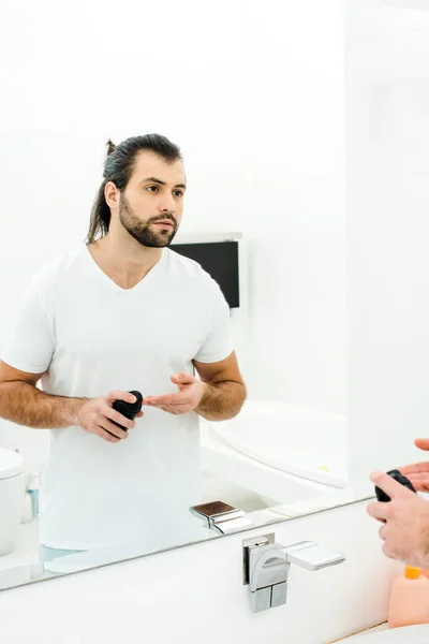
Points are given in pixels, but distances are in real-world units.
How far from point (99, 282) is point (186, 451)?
13.0 inches

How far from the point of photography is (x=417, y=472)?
1312 mm

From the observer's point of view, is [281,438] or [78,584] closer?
[78,584]

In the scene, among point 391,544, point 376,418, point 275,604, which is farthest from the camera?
point 376,418

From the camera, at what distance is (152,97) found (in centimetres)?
120

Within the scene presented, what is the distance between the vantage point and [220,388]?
133cm

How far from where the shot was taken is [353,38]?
147 cm

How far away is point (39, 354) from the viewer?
1156mm

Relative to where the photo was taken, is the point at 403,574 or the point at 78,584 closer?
the point at 78,584

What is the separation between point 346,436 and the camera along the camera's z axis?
153cm

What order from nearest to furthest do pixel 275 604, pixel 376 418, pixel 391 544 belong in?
1. pixel 391 544
2. pixel 275 604
3. pixel 376 418

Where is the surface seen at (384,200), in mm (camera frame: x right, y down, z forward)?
(355, -254, 1567)

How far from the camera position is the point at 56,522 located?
1.19m

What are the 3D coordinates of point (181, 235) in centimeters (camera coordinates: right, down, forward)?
(-6, -15, 127)

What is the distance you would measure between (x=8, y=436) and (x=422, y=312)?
91 cm

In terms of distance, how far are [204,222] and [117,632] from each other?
0.68m

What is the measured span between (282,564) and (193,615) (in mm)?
180

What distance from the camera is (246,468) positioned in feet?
4.47

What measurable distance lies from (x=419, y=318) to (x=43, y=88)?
921 mm

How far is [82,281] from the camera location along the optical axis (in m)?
1.17

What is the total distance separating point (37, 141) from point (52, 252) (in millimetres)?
166

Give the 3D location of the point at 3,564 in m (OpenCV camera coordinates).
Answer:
(-0.32, 0.36, 1.13)

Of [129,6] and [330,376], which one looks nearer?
[129,6]
